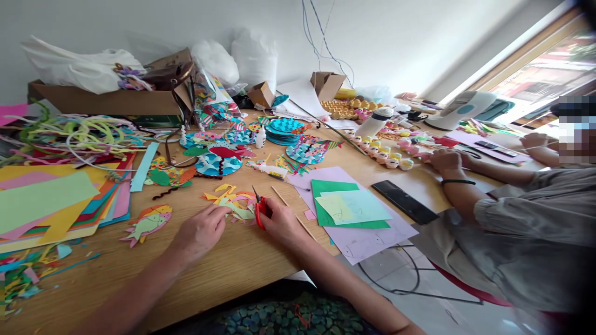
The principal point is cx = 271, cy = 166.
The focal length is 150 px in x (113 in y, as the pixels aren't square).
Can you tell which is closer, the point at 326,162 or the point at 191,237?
the point at 191,237

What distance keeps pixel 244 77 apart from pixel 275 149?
0.67 m

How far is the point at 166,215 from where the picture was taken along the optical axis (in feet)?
1.04

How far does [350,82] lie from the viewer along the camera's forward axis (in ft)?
4.05

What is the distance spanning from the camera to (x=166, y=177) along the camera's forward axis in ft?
1.27

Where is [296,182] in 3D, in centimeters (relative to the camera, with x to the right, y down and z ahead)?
(7.3, 6.2, 42.6)

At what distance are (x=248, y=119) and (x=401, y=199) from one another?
73.0cm

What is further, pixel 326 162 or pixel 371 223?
pixel 326 162

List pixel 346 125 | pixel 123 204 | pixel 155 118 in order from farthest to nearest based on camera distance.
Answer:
pixel 346 125 > pixel 155 118 > pixel 123 204

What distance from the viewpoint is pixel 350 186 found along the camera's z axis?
0.43 metres

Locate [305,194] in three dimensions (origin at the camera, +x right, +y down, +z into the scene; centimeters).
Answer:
(9.1, 10.0, 39.9)

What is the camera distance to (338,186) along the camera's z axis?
429mm

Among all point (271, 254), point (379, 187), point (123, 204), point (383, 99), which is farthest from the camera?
point (383, 99)

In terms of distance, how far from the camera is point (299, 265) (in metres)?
0.26

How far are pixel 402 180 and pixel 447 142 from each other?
21.17 inches

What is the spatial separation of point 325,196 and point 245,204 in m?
0.21

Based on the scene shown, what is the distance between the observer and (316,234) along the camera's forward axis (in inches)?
12.57

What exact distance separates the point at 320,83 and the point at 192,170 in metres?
1.03

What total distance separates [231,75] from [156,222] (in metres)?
0.89

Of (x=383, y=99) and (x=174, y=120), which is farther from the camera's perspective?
(x=383, y=99)

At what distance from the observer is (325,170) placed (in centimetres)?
48.7

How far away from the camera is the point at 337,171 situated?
19.30 inches

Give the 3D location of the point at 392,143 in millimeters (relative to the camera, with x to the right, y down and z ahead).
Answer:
(580, -149, 704)
